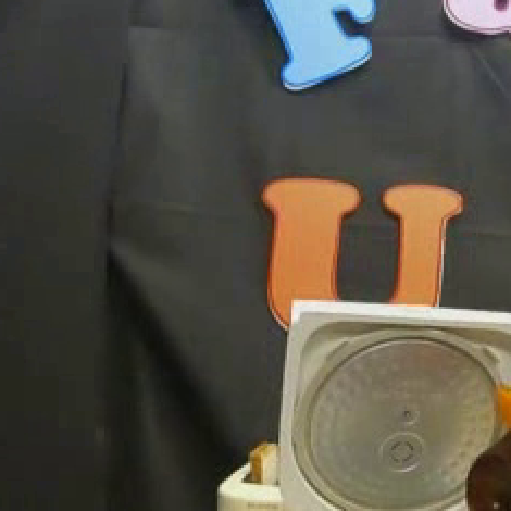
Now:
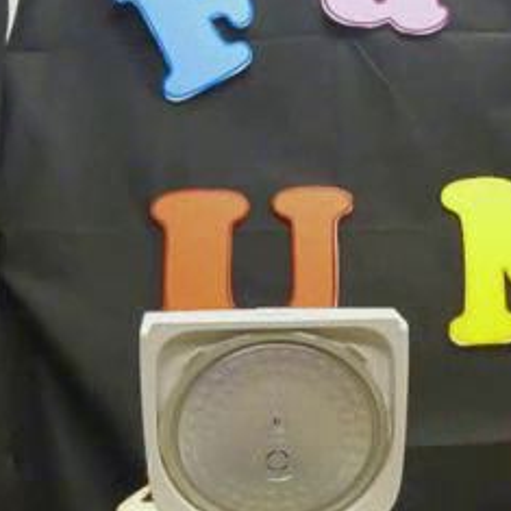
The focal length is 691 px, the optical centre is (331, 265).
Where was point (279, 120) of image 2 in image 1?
[394, 117]
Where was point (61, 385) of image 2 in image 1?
[158, 362]
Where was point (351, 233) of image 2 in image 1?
[458, 234]
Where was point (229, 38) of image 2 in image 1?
[350, 32]
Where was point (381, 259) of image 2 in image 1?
[486, 262]
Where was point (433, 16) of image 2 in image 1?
out of view
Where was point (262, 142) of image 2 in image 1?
[376, 137]
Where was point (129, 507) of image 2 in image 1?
[231, 488]
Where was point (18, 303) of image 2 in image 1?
[123, 276]
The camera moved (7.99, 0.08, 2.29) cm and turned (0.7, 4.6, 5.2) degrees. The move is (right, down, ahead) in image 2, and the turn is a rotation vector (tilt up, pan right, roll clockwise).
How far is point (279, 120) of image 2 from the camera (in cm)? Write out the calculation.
Same point in image 1: (394, 117)
Lens distortion: too large to triangulate
Estimated depth: about 112.4 cm
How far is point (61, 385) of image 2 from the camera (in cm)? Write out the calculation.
Same point in image 1: (158, 362)
Lens distortion: too large to triangulate
Estimated depth: about 103.9 cm
